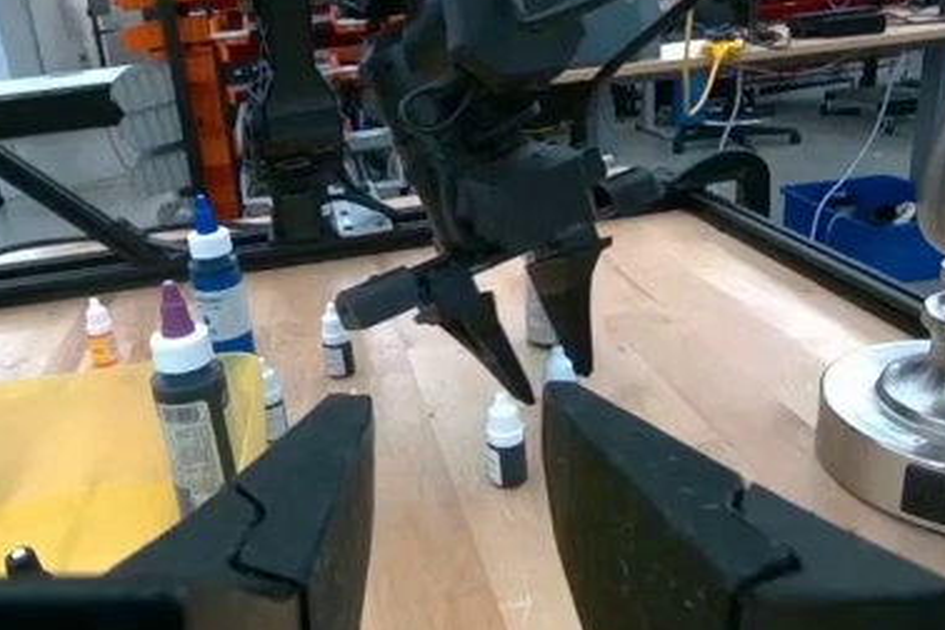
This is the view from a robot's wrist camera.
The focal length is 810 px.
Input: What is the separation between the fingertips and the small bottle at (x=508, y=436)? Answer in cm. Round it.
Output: roughly 29 centimetres
